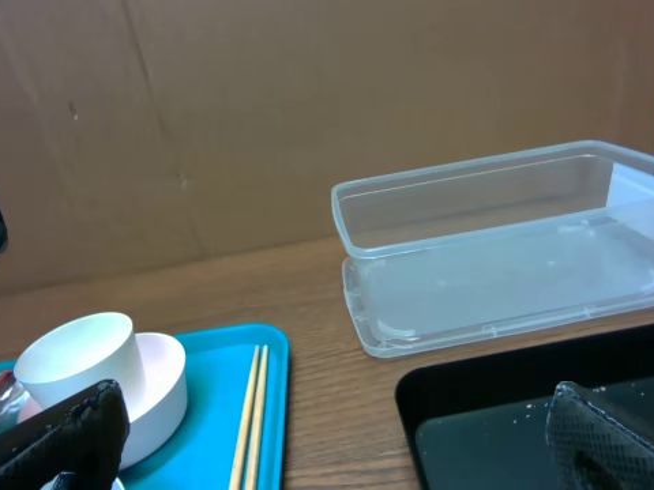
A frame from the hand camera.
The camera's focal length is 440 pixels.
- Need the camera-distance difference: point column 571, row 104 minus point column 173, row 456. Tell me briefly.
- 26.0 cm.
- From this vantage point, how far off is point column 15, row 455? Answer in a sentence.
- The depth is 6.5 cm.
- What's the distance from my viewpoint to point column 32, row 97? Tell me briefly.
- Close to 54.1 cm.
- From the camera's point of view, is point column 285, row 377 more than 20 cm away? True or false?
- True.
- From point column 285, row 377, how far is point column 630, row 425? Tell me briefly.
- Best guess: 31.4 cm.
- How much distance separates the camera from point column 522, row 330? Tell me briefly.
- Looks like 39.1 cm.
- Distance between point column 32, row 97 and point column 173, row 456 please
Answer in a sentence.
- It's about 46.9 cm.
